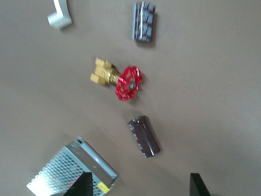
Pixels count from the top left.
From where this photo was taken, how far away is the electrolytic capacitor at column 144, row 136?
28.1 cm
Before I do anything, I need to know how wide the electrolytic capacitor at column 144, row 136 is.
2.8 cm
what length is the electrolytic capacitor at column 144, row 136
6.6 cm
